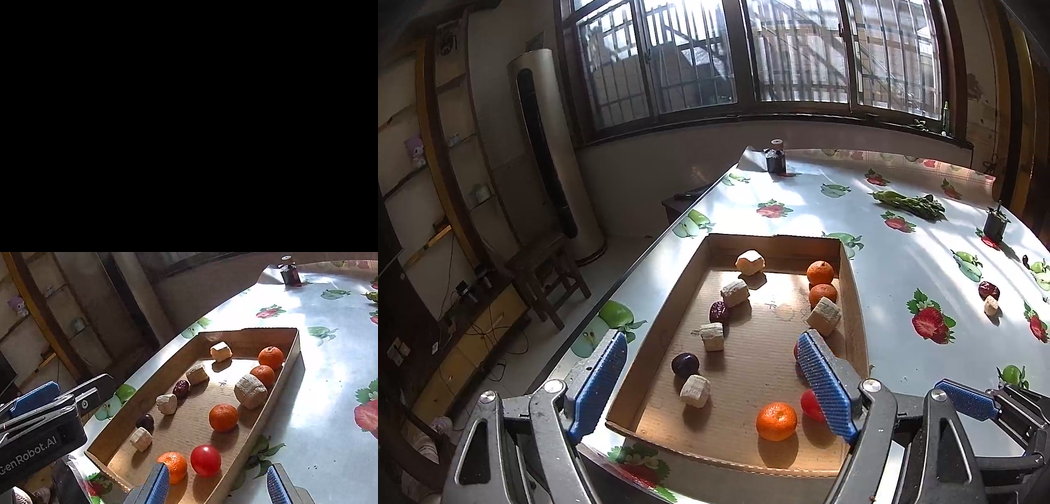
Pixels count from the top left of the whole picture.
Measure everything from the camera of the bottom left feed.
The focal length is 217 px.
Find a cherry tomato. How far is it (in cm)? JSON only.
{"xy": [205, 460], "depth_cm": 19.8}
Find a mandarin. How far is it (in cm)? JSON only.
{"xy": [174, 465], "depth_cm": 20.5}
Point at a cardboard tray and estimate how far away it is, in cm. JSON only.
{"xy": [286, 374], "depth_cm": 25.7}
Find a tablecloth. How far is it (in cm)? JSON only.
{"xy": [326, 420], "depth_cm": 20.8}
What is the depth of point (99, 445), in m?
0.276
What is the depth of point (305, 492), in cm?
8.7
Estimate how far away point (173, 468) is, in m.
0.204
